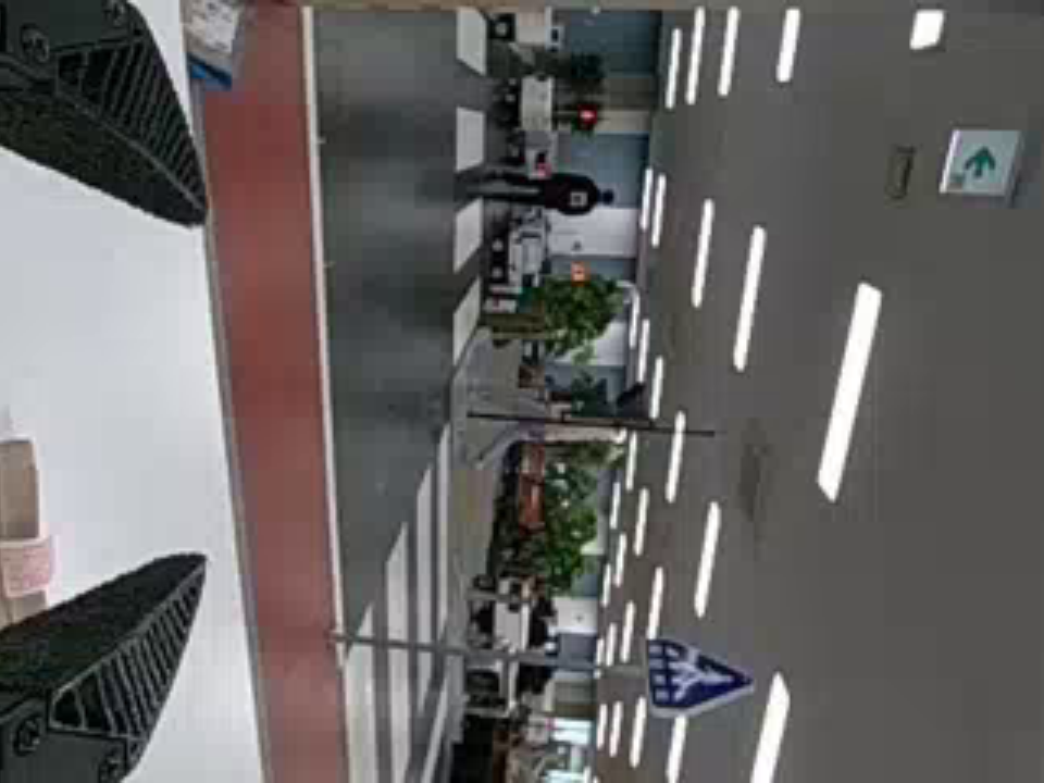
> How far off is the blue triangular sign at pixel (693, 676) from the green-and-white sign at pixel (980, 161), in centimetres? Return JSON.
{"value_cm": 239.6}
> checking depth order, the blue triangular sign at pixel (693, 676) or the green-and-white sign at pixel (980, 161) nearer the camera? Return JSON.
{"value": "green-and-white sign"}
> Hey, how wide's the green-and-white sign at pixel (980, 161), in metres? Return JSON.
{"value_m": 0.236}
